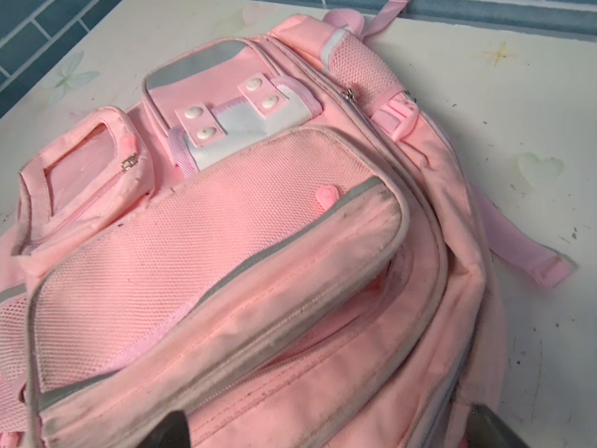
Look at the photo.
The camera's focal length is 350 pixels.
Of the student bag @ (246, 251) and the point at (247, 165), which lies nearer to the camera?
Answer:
student bag @ (246, 251)
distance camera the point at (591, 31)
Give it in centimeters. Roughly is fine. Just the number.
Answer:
34
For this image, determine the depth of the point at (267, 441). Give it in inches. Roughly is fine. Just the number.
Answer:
6
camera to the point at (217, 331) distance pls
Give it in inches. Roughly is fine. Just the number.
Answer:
7
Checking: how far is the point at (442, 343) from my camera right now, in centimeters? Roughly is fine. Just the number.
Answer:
17
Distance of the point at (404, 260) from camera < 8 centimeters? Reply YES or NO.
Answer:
NO
